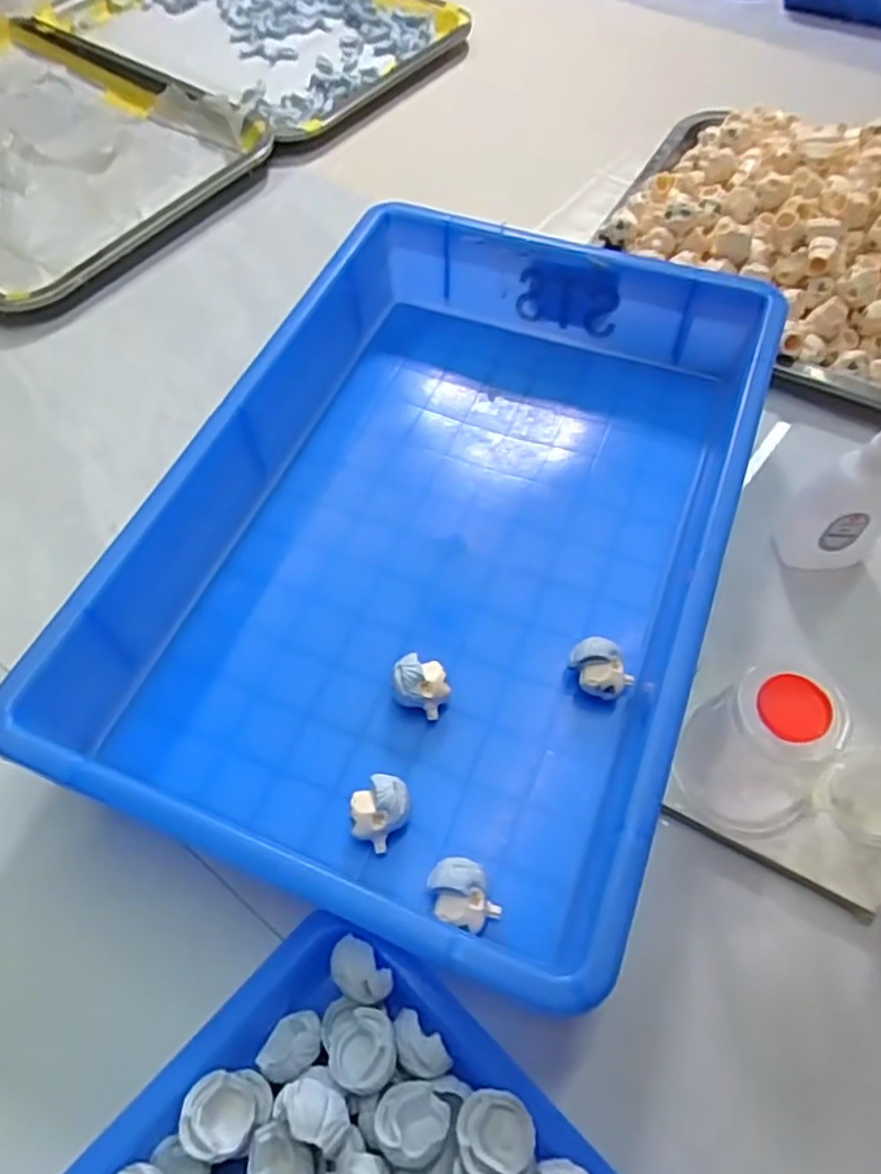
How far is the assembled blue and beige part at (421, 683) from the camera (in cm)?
32.9
